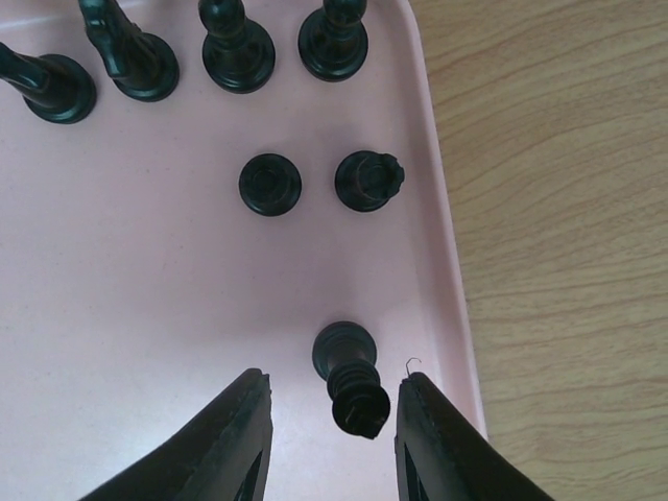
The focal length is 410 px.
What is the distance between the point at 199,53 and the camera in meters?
0.113

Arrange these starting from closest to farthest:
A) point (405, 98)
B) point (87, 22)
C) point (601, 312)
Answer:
point (87, 22) < point (405, 98) < point (601, 312)

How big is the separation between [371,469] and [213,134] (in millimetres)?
115

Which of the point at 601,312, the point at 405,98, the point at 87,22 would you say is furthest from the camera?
the point at 601,312

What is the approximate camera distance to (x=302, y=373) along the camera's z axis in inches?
4.98

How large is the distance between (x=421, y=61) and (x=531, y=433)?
0.127 meters

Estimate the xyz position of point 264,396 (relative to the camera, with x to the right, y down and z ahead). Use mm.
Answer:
(-16, 32, 91)

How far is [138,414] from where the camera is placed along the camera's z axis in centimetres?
12.4

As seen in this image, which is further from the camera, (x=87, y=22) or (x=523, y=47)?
(x=523, y=47)

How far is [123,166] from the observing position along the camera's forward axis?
0.115 meters

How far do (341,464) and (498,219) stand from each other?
9.4cm

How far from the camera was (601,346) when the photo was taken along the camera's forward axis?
0.139 metres

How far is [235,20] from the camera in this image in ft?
0.281

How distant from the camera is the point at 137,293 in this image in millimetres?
120

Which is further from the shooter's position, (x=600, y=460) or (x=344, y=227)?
(x=600, y=460)

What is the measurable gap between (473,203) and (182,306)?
0.095 metres

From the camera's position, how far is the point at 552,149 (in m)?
0.129

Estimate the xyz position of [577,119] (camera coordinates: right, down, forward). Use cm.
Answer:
(7.7, -4.1, 12.9)

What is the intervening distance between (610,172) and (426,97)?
0.071 meters

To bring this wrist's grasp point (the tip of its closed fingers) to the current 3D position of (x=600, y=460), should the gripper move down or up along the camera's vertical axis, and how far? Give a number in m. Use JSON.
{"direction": "down", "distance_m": 0.041}

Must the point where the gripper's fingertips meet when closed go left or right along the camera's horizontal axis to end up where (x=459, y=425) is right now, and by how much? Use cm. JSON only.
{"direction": "right", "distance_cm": 2.0}

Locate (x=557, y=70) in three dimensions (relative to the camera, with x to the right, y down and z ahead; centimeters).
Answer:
(7.0, -5.6, 12.6)

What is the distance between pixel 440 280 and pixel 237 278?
6.1 centimetres

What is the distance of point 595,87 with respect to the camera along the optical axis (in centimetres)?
12.8

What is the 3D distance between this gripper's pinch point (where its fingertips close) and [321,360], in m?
0.025

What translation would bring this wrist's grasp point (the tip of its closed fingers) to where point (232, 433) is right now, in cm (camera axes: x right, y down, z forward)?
(-1.8, -0.4, -2.8)
